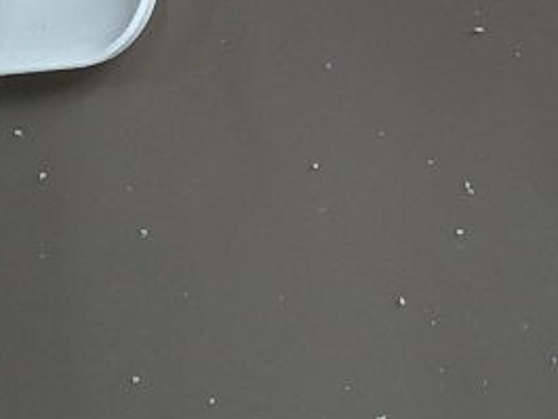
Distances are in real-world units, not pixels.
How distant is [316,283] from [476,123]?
0.250 ft

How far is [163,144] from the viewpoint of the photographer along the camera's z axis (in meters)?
0.348

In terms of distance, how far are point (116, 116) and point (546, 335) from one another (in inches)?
6.61

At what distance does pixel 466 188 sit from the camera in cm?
30.3

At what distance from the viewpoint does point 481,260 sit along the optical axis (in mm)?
303

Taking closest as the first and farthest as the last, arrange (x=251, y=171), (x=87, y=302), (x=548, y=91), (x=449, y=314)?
(x=548, y=91) < (x=449, y=314) < (x=251, y=171) < (x=87, y=302)

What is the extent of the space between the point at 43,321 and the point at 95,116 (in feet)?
0.266

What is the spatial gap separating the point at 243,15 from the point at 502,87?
9.3 cm

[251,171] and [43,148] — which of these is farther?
[43,148]

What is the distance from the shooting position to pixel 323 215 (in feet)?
1.064

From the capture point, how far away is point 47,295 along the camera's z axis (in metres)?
0.376

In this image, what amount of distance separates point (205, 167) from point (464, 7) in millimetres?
106

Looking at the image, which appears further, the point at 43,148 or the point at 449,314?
the point at 43,148

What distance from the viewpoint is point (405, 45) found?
306 mm

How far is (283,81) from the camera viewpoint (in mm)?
326

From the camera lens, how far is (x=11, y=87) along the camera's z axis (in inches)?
14.79

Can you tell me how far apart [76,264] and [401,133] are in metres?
0.136

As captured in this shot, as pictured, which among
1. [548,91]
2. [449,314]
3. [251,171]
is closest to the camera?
[548,91]

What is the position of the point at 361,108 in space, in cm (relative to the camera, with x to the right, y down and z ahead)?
(2.7, -3.3, 31.5)

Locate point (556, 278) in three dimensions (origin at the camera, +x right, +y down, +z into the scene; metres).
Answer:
(0.083, 0.021, 0.294)

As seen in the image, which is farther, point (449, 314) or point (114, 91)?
point (114, 91)

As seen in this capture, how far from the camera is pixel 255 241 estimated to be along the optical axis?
336 millimetres

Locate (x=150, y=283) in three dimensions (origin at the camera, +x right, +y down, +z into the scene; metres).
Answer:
(-0.046, 0.026, 0.356)
